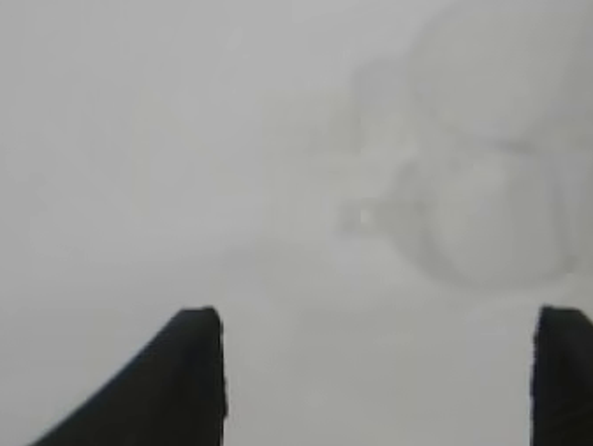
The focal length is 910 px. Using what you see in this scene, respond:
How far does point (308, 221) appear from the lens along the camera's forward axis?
332mm

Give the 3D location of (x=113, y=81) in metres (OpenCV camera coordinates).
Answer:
(-0.077, -0.060, 0.390)

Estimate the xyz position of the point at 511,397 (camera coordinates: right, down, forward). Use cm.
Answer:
(6.7, 5.4, 28.2)

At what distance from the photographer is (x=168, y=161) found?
358 millimetres

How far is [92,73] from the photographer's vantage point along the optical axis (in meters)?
0.395

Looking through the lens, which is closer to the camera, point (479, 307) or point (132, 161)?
point (479, 307)

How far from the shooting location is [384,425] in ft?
0.926

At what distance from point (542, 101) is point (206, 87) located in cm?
13.8

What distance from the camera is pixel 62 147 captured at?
370 mm

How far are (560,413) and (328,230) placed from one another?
0.224 m

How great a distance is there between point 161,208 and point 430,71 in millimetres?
123

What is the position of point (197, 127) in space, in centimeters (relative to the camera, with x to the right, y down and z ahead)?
(-3.9, -3.8, 36.7)

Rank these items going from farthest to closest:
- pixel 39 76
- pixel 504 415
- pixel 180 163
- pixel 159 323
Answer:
pixel 39 76
pixel 180 163
pixel 159 323
pixel 504 415

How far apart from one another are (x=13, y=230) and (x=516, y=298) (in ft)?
0.606

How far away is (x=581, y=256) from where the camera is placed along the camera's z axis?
12.17 inches

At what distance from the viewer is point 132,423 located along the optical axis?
9.2cm

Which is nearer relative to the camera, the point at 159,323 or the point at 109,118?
the point at 159,323

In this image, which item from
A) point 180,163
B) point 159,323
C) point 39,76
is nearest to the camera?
point 159,323

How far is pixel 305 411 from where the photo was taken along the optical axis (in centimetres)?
28.9

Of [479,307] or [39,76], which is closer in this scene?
[479,307]

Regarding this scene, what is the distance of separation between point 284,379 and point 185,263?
0.059 m

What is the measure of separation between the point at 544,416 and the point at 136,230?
0.801 feet

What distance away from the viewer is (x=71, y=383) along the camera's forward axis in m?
0.306
